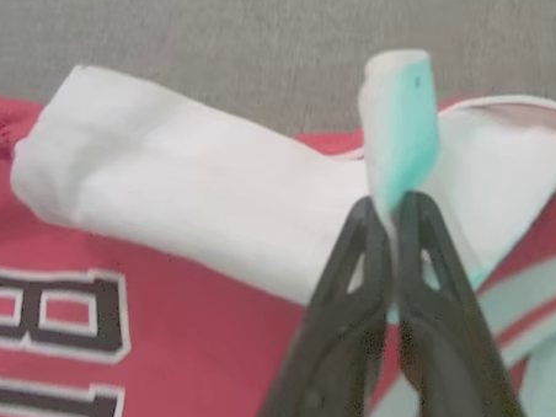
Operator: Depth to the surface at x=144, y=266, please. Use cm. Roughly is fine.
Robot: 19
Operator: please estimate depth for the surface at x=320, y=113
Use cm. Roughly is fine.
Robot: 20
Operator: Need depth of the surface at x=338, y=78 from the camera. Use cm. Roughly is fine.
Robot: 21
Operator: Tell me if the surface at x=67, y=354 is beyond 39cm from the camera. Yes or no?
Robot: no
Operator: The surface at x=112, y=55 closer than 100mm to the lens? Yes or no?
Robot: no
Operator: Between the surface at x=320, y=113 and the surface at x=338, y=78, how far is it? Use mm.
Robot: 17
